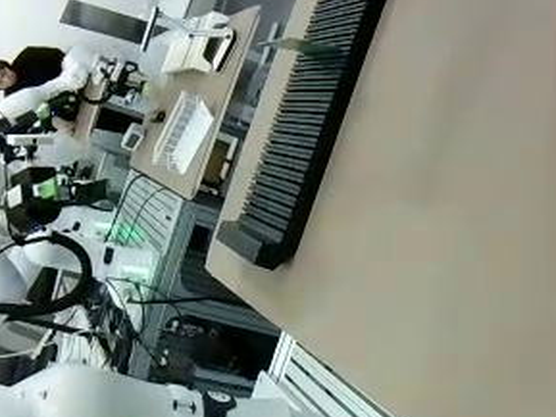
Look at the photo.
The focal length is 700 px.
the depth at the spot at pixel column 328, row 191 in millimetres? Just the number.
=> 848
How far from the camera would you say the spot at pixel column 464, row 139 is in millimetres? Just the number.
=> 628
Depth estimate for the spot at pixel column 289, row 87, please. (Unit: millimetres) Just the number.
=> 1006
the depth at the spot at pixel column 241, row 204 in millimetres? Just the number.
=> 1092
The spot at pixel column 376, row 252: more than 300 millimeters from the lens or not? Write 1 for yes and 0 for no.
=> 1
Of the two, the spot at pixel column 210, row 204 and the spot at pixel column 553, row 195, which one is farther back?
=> spot at pixel column 210, row 204
